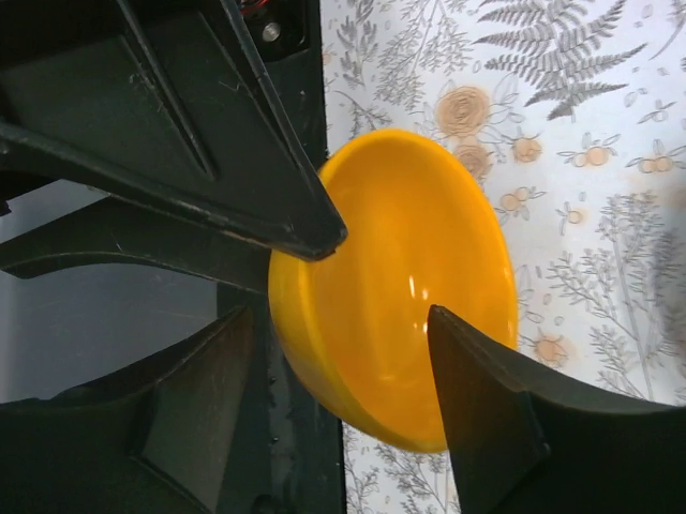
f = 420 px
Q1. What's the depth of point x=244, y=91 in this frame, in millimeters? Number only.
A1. 109

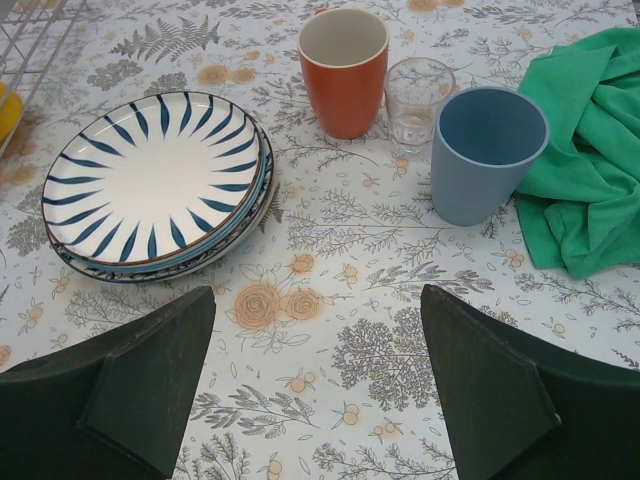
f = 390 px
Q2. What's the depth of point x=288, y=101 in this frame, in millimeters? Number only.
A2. 456

